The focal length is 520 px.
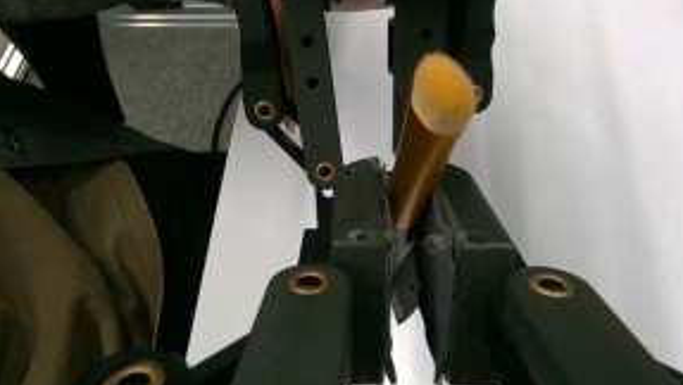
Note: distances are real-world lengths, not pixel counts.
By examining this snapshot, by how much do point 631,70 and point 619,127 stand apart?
1.77 inches

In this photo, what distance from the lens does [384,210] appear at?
8.8cm

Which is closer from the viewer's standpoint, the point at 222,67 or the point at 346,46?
the point at 346,46

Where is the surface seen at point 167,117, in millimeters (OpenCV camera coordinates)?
(-403, -175, 1195)

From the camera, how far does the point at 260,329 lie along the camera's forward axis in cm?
6.3

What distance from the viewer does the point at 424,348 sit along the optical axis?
0.789 feet

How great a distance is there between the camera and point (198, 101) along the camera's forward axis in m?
1.210

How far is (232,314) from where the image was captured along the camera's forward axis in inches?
10.14

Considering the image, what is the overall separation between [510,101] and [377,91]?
7.9 cm

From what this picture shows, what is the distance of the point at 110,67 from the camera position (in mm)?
1290

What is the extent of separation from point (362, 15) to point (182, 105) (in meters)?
0.954

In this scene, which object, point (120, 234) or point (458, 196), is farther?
point (120, 234)

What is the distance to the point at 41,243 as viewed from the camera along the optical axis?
34.6 cm

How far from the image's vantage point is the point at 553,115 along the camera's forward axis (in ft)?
0.964

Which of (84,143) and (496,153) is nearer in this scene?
(496,153)

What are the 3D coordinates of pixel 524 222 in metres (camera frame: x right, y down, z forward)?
(0.094, 0.015, 0.265)
